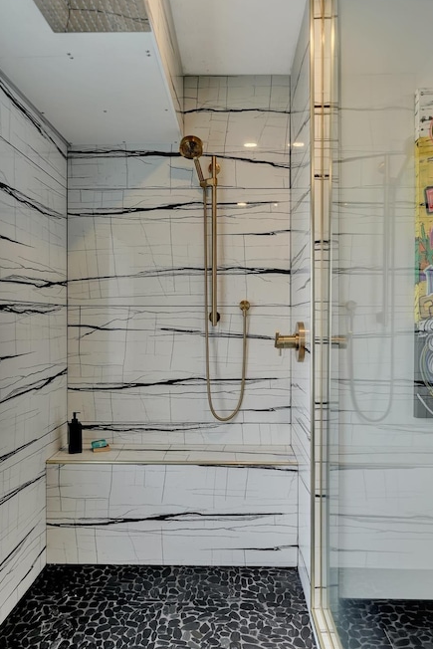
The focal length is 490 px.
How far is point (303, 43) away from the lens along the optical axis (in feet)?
6.70

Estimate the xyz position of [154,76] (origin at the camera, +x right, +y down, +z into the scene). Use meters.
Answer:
(-0.22, -0.90, 1.79)

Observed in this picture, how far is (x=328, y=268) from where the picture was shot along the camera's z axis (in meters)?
1.76

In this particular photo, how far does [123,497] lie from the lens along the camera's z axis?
2182 mm

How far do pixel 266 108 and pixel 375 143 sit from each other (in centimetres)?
145

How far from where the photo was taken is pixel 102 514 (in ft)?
7.18

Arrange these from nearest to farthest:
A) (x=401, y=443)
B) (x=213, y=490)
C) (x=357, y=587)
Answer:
(x=401, y=443) → (x=357, y=587) → (x=213, y=490)

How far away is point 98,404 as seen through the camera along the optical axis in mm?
2524

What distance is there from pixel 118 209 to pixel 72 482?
1.35 metres

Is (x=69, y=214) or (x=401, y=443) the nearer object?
(x=401, y=443)

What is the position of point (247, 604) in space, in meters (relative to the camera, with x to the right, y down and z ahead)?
(0.12, 1.08, 1.86)

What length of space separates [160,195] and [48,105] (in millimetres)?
674

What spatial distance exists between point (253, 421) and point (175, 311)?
0.69m

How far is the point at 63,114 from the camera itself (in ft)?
7.06

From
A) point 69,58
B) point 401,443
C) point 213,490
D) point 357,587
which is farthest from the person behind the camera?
point 213,490

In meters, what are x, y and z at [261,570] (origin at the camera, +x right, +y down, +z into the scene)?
(0.20, 1.09, 2.12)

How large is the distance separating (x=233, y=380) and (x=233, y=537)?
74cm

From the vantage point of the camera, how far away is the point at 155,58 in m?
1.66

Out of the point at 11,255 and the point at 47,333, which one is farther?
the point at 47,333

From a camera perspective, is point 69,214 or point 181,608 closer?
point 181,608

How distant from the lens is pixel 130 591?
196cm

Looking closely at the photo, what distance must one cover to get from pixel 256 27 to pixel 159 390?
1.72m

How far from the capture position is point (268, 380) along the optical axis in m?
2.48
